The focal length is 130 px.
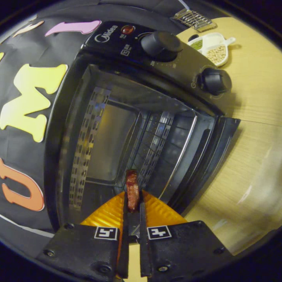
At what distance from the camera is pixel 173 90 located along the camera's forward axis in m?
0.11

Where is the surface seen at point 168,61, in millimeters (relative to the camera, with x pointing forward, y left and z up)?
(89, -26, 82)

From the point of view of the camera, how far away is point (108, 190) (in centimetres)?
29.4

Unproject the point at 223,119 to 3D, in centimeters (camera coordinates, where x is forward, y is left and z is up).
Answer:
(13.1, -10.4, 3.1)

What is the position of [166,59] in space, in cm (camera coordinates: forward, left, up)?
(8.6, -2.4, 8.2)

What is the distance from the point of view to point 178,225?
2.43 inches

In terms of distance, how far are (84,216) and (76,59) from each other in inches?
10.04

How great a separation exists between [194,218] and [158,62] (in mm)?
236

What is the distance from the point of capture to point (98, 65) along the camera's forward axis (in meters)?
0.08

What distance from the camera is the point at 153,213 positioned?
3.45 inches

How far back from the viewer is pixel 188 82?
0.10 m

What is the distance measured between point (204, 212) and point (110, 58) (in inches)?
9.40

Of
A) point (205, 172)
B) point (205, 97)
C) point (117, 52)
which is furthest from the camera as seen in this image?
point (205, 172)

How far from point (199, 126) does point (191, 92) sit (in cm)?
5.8

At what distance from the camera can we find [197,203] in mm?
159

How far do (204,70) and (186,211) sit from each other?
23.3cm

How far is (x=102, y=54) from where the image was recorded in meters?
0.07

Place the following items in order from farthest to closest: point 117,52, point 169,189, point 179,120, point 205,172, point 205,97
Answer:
point 179,120, point 169,189, point 205,172, point 205,97, point 117,52

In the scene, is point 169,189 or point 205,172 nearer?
point 205,172

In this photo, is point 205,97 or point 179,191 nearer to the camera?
point 205,97

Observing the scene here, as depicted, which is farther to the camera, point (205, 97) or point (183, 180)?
point (183, 180)

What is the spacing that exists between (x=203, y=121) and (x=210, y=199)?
5.02 inches

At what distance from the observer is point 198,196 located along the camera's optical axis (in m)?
0.16
